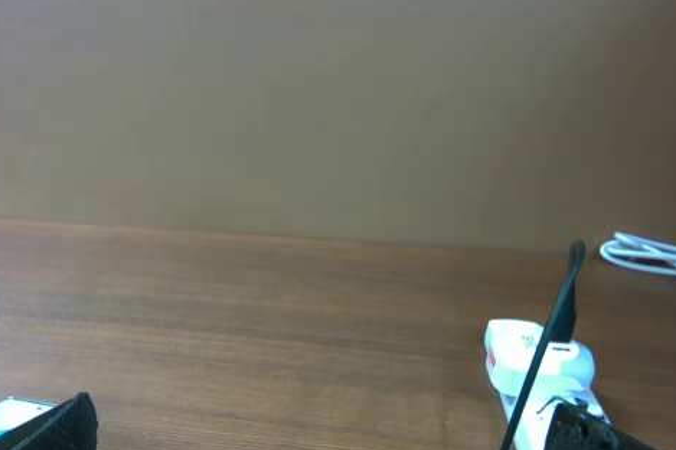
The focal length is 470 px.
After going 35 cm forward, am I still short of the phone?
Nope.

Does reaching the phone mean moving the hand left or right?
Left.

